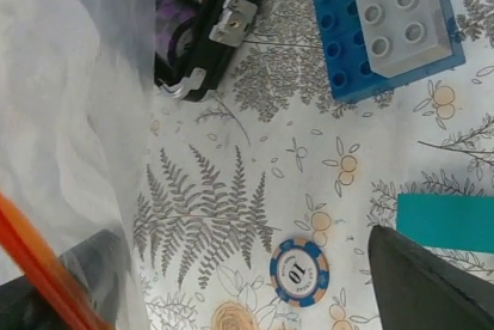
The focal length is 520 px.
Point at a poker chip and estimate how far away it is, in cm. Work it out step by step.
Pixel: (298, 266)
Edge pixels: (299, 238), (299, 306)
Span in pixels = 306 − 238 = 68 px
Real span ≈ 3.9 cm
Distance from the camera = focal length × real span ÷ span in pixels = 520 × 3.9 ÷ 68 = 29.8 cm
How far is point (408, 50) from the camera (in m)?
0.224
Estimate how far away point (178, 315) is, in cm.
36.5
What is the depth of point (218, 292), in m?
0.342
